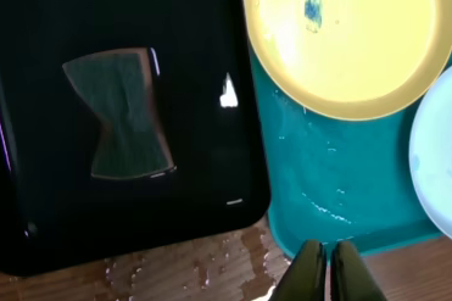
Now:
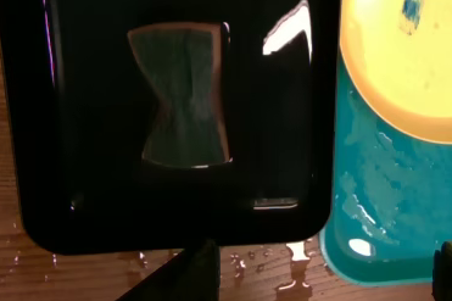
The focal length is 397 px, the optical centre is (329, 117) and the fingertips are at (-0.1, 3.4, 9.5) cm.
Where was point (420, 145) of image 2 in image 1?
[347, 128]
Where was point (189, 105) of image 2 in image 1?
[127, 119]
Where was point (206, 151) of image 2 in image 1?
[149, 159]
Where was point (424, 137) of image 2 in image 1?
[347, 117]
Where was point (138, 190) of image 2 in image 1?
[92, 210]
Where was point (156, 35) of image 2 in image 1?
[88, 62]
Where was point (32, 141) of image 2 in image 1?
out of view
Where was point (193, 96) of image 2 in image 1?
[129, 111]
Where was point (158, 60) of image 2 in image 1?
[93, 84]
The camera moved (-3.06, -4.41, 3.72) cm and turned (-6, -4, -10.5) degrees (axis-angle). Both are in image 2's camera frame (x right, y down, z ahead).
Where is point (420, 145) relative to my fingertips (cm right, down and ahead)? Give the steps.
Same point in image 1: (347, 128)
Lens distortion: small
Corrected for the turn = (347, 128) rotated by (6, 4, 10.5) degrees = (376, 92)
Disparity in y = 92 − 145 = -53 px
Pixels from centre = 92 − 117 = -25 px
Depth = (focal length × move down − pixels from centre × move ahead) / disparity = (397 × (-4.41) − (-25) × 3.72) / (-53) = (-1750.77 − (-93)) / (-53) = -1657.77 / (-53) = 31.3 cm
Right of the camera = (x − centre x) × depth / focal length = (420 − 329) × 31.3 / 397 = 7.2 cm
Down from the camera = (y − centre y) × depth / focal length = (145 − 117) × 31.3 / 397 = 2.2 cm
Offset = (right, down, depth) − fingertips = (7.2, 2.2, 31.3) − (-0.1, 3.4, 9.5) = (7.3, -1.2, 21.8) cm
If I closed now, would that point be between the fingertips? no
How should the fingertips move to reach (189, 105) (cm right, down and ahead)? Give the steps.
Same point in image 1: (127, 119)
Lens distortion: small
Corrected for the turn = (127, 119) rotated by (6, 4, 10.5) degrees = (166, 44)
Disparity in y = 44 − 105 = -61 px
Pixels from centre = 44 − 117 = -73 px
Depth = (focal length × move down − pixels from centre × move ahead) / disparity = (397 × (-4.41) − (-73) × 3.72) / (-61) = (-1750.77 − (-271.56)) / (-61) = -1479.21 / (-61) = 24.2 cm
Right of the camera = (x − centre x) × depth / focal length = (189 − 329) × 24.2 / 397 = -8.5 cm
Down from the camera = (y − centre y) × depth / focal length = (105 − 117) × 24.2 / 397 = -0.7 cm
Offset = (right, down, depth) − fingertips = (-8.5, -0.7, 24.2) − (-0.1, 3.4, 9.5) = (-8.4, -4.1, 14.7) cm
If I closed now, would that point be between the fingertips? no
